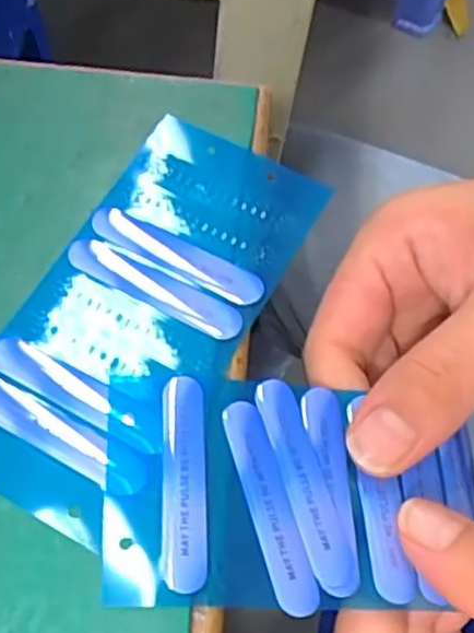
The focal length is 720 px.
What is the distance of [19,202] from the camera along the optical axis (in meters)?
0.20

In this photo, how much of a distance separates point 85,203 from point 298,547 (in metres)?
0.11

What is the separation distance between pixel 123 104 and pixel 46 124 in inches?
0.94

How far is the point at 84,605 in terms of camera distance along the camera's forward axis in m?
0.15

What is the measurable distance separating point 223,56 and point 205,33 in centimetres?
1.5

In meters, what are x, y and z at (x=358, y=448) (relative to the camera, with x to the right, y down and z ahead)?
(0.029, 0.032, 0.173)

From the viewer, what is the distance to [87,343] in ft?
0.60

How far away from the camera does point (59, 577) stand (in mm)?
153

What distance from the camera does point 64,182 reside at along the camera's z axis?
0.684 ft

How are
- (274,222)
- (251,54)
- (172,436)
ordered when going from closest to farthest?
1. (172,436)
2. (274,222)
3. (251,54)

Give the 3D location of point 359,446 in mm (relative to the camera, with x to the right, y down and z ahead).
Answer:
(29, 31, 173)

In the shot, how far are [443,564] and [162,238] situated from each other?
108mm

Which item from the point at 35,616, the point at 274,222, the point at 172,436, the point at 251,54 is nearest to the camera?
the point at 35,616

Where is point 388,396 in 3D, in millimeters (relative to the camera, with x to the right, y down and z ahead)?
(36, 19, 175)

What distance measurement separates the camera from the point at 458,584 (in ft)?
0.51

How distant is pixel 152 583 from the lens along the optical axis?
0.500 ft

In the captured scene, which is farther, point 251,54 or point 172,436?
point 251,54

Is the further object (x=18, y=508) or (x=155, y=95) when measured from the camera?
(x=155, y=95)

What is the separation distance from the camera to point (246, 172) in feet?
0.70

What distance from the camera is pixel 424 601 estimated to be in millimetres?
166

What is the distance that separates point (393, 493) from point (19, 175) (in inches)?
5.28

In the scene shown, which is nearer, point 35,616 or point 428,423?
point 35,616

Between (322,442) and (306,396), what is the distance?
0.49 inches
